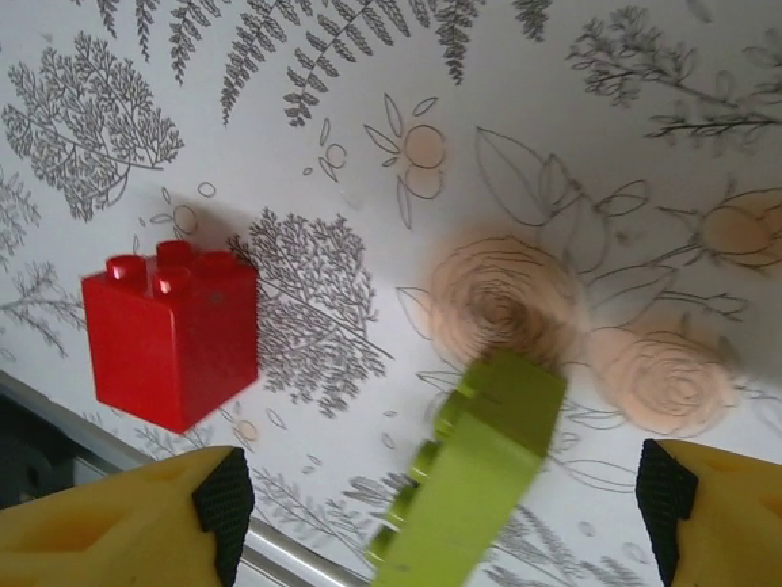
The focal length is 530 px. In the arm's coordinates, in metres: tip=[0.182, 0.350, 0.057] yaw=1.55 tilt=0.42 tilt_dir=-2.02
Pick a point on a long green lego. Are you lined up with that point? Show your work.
Long green lego: at (475, 476)
Where the gripper would land: (472, 421)
Gap right in the image: about 0.000 m
Gap up in the image: about -0.012 m
Image right, in the arm's axes = (cos(yaw), sin(yaw)) = (cos(1.55), sin(1.55)) = (0.021, 1.000)
Image up, in the arm's axes = (-sin(yaw), cos(yaw)) = (-1.000, 0.021)
Move = gap right * image right + gap up * image up = 0.000 * (0.021, 1.000) + (-0.012) * (-1.000, 0.021) = (0.012, 0.000) m
New position = tip + move = (0.182, 0.350) + (0.012, 0.000) = (0.194, 0.350) m
Distance to move = sqrt(0.012^2 + 0.000^2) = 0.012 m
Lined up (within 0.02 m)? 0.012 < 0.02, so yes
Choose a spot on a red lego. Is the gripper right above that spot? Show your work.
Red lego: at (174, 335)
Where the gripper would land: (472, 421)
Gap right in the image: about -0.077 m
Gap up in the image: about 0.009 m
Image right, in the arm's axes = (cos(yaw), sin(yaw)) = (cos(1.55), sin(1.55)) = (0.021, 1.000)
Image up, in the arm's axes = (-sin(yaw), cos(yaw)) = (-1.000, 0.021)
Move = gap right * image right + gap up * image up = -0.077 * (0.021, 1.000) + 0.009 * (-1.000, 0.021) = (-0.011, -0.077) m
New position = tip + move = (0.182, 0.350) + (-0.011, -0.077) = (0.171, 0.273) m
Distance to move = sqrt((-0.011)^2 + (-0.077)^2) = 0.078 m
Lined up (within 0.02 m)? 0.078 >= 0.02, so no
